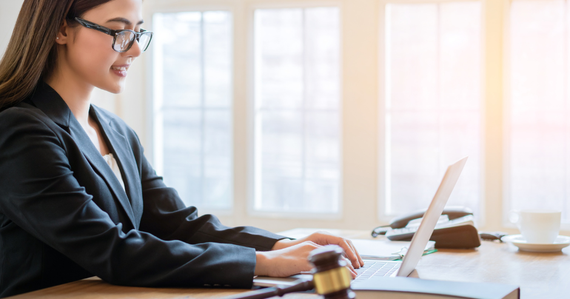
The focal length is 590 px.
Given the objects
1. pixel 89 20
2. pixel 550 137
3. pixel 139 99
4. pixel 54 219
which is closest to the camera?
pixel 54 219

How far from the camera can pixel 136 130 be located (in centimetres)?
427

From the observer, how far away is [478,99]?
12.2 feet

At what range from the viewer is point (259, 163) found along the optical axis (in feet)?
13.6

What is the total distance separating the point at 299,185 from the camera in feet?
13.4

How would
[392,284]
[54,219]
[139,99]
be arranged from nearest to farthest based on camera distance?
[392,284] → [54,219] → [139,99]

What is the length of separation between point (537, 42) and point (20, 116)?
3226 millimetres

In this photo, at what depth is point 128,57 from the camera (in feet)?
5.09

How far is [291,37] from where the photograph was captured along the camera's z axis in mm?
4044

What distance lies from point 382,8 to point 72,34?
8.77ft

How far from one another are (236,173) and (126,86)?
39.6 inches

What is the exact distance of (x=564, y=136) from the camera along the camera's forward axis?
11.8 ft

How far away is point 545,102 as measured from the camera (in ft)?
11.9

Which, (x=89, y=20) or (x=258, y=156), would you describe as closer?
(x=89, y=20)

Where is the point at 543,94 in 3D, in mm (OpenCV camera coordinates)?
(1573, -336, 3626)

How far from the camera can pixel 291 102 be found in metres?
4.06

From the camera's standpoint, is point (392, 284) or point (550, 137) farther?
point (550, 137)

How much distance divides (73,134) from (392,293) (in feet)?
2.75

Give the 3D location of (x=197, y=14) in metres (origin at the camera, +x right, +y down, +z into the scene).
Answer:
(-0.62, -0.96, 4.18)

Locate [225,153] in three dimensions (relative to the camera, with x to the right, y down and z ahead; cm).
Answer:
(-42, 3, 418)

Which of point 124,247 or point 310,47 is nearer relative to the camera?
point 124,247

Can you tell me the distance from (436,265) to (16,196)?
966 mm

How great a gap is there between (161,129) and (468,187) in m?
2.18
